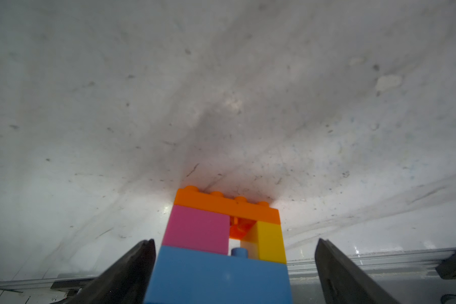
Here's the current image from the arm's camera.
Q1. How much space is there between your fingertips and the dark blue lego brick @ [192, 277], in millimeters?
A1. I'd put it at 29mm.

